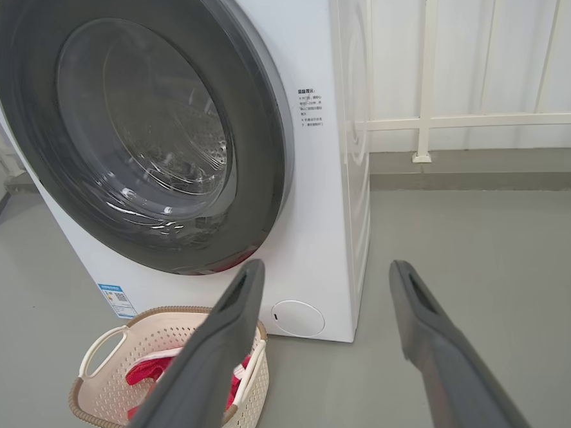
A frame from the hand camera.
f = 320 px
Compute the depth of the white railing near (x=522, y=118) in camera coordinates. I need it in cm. 113.3 centimeters
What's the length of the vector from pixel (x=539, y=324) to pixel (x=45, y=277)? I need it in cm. 147.3 centimeters
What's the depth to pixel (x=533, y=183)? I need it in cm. 106.3 centimeters
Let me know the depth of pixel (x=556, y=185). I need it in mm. 1035 millimeters
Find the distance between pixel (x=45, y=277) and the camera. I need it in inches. 45.0 inches
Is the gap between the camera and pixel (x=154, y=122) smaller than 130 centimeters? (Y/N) Y
